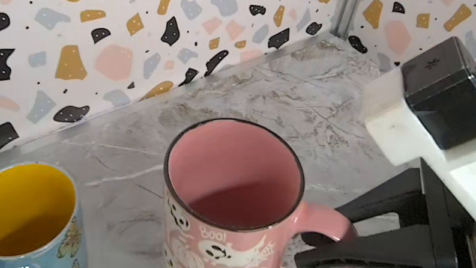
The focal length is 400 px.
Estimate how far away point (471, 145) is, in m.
0.16
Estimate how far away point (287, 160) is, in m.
0.27
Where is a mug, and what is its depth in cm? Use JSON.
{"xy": [235, 179], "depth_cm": 30.2}
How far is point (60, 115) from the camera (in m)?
0.55
